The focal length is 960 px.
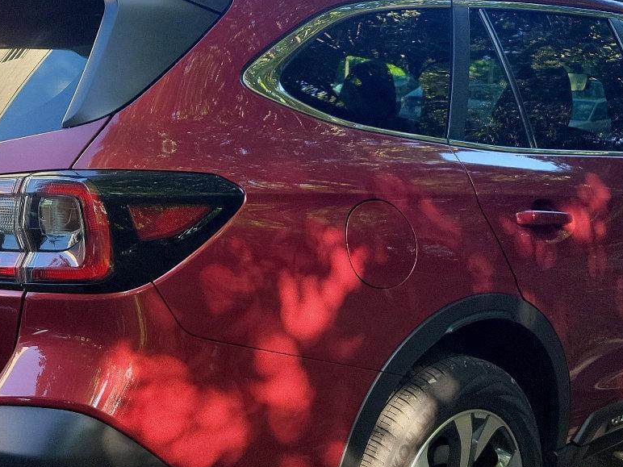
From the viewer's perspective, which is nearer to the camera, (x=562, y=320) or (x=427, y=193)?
(x=427, y=193)

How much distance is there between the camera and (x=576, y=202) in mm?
2782

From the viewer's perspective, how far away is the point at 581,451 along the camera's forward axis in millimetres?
2993

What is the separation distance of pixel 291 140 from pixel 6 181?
62cm

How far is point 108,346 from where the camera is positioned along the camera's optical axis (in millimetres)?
1790

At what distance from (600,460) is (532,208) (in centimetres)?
193

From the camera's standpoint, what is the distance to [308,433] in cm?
209

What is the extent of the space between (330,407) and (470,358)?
54cm

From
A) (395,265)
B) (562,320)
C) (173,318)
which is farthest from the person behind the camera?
(562,320)

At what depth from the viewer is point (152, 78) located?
202cm

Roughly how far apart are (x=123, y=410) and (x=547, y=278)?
1368 mm

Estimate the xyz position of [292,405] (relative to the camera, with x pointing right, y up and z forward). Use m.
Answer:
(-0.04, -0.37, 2.05)

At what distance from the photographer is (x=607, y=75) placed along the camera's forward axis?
10.5ft

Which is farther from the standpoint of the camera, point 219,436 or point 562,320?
point 562,320

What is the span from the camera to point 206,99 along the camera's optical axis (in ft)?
6.75

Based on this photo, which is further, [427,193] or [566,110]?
[566,110]

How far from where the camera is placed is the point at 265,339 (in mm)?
1986

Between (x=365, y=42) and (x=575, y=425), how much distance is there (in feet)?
4.47

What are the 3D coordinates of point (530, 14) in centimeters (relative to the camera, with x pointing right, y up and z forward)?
(66, 66, 298)

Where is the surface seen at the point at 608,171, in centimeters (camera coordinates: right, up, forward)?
(90, 19, 295)

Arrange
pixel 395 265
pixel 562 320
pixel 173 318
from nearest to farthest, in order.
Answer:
pixel 173 318 < pixel 395 265 < pixel 562 320

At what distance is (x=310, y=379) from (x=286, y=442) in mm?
146

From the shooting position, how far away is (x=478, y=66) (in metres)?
2.72
